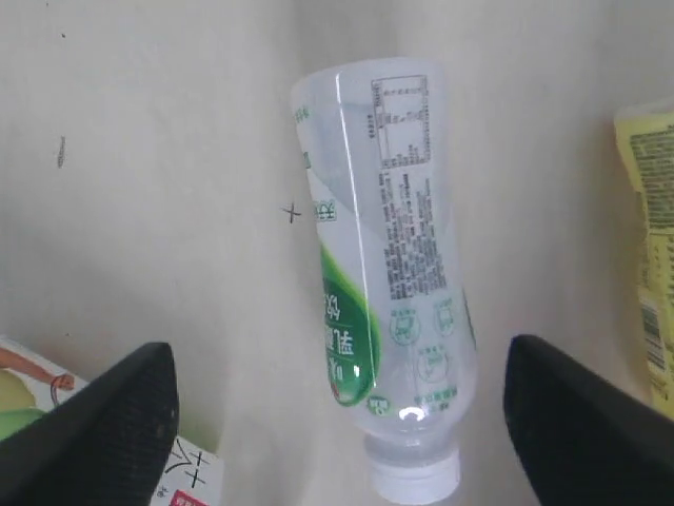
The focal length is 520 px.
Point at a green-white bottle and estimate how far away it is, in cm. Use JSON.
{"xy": [385, 265], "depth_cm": 18.7}
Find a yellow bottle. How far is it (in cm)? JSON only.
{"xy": [655, 294], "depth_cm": 24.5}
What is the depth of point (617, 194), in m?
0.278
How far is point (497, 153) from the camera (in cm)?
26.9
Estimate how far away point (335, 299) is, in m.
0.198
